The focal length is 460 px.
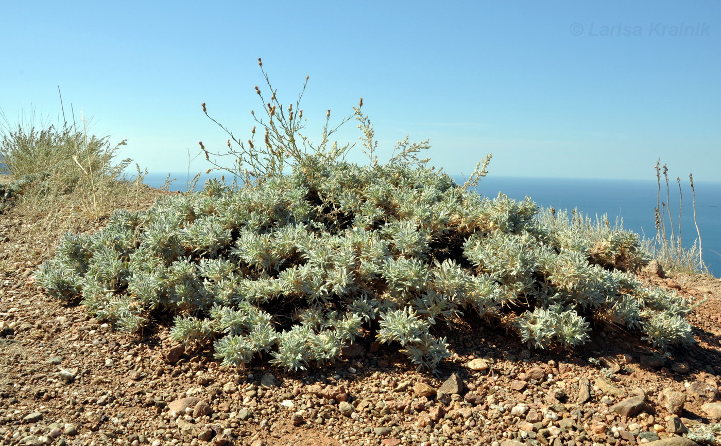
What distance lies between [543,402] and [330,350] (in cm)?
128

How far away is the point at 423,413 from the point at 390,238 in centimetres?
145

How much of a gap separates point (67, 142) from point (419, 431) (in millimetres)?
9737

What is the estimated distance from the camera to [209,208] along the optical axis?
166 inches

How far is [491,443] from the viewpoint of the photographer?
240 centimetres

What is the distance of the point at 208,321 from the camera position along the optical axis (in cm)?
317

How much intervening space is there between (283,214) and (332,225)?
0.43 meters

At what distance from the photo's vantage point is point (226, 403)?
268 centimetres

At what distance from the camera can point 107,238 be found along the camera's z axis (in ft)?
13.8

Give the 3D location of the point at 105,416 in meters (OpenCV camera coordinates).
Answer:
(-1.41, 1.08, 2.58)

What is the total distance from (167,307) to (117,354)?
481 mm

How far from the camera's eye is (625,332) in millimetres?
3420

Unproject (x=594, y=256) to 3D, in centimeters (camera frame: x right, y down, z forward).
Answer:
(196, 28, 388)

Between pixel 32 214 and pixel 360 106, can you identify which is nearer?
pixel 360 106

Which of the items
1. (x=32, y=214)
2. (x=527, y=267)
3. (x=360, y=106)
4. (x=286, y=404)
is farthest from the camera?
(x=32, y=214)

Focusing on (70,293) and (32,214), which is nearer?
(70,293)

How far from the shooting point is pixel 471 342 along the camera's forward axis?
317 centimetres

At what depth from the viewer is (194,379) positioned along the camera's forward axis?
291cm

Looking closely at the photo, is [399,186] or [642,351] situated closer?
[642,351]

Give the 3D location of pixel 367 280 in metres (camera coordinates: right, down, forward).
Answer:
(0.05, 0.40, 3.26)

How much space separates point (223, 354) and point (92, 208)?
14.1 feet

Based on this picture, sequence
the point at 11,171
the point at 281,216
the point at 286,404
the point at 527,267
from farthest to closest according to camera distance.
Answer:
the point at 11,171 > the point at 281,216 > the point at 527,267 > the point at 286,404

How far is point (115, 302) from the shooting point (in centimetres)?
348
